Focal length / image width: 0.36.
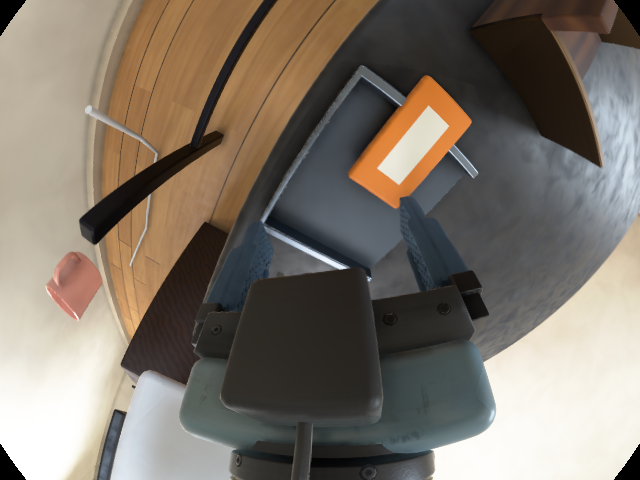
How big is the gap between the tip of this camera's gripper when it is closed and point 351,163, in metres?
0.049

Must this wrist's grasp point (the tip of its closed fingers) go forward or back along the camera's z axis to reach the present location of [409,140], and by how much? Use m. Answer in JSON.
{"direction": "back", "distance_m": 0.024}

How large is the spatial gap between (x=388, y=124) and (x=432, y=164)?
43 mm

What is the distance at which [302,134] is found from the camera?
0.517 ft

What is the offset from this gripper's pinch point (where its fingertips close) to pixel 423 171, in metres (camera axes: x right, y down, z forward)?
(0.065, -0.039, -0.011)

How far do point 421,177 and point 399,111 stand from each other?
5.0cm

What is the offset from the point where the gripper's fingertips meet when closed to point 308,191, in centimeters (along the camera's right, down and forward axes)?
(-1.8, -2.8, 2.0)

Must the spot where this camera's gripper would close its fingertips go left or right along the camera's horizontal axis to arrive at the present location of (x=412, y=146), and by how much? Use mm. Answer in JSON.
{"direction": "right", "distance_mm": 54}

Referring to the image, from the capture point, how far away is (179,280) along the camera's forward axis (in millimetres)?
772

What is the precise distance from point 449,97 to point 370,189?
0.088 metres

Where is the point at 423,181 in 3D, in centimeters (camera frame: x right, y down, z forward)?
(8.4, -4.7, 16.8)

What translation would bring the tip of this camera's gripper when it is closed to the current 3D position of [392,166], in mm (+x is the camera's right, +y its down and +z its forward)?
(41, -40, -11)

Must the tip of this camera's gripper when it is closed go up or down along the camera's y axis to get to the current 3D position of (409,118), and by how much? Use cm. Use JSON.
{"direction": "up", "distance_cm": 6.8}

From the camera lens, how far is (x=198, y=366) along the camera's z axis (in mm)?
61

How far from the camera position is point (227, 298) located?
10.1cm

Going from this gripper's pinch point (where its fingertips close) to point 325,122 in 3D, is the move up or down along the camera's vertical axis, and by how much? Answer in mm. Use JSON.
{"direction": "up", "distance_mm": 65}

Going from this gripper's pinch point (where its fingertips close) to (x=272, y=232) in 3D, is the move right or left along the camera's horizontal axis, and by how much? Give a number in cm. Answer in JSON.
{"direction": "left", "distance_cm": 4.8}

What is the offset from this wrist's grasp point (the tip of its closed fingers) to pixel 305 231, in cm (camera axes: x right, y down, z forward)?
(-2.1, 0.3, 4.3)

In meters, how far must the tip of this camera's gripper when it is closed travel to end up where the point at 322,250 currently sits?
0.049

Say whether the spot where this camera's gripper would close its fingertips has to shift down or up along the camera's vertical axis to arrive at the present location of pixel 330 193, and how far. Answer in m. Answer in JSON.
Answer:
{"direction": "up", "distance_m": 0.027}
